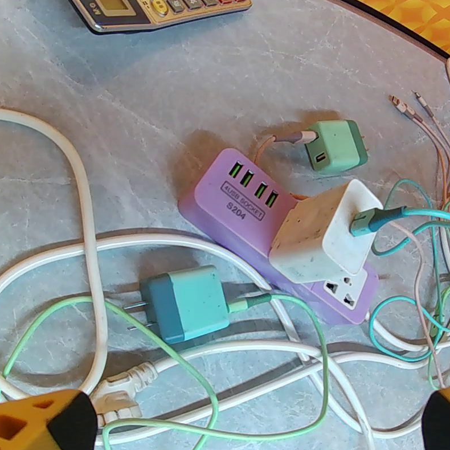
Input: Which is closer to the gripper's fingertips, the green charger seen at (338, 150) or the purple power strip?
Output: the purple power strip
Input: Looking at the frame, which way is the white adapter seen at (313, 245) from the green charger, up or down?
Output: down
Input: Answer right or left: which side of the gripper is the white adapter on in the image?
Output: right
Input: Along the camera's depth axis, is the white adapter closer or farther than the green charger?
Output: closer
